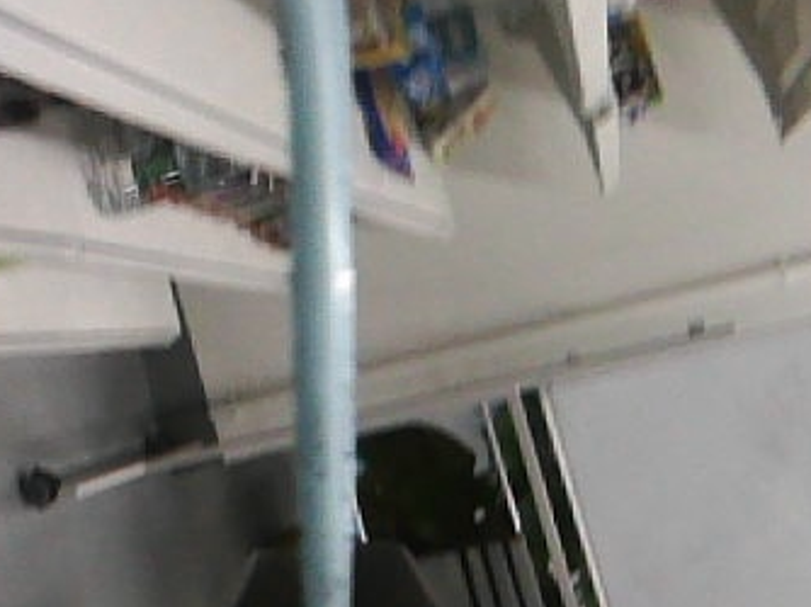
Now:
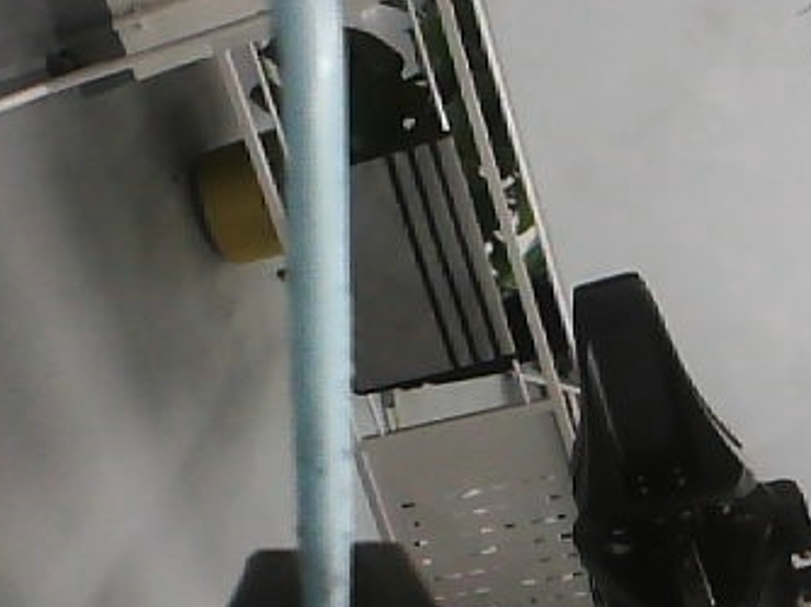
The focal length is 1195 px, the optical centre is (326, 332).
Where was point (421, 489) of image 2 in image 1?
out of view
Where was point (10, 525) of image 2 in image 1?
out of view
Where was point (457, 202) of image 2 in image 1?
[528, 600]
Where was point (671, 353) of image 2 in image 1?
out of view
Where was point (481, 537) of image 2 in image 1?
out of view
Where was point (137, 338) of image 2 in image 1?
out of view
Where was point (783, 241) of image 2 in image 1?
out of view
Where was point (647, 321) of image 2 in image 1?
out of view
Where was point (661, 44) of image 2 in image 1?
[726, 468]
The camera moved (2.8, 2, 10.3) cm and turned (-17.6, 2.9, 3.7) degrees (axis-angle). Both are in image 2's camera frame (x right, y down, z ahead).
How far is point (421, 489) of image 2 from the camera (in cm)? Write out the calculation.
Match in image 1: out of view, so can't triangulate
Depth by eye ≈ 211.7 cm
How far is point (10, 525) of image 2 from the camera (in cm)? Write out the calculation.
Match in image 1: out of view, so can't triangulate
Depth by eye ≈ 174.2 cm
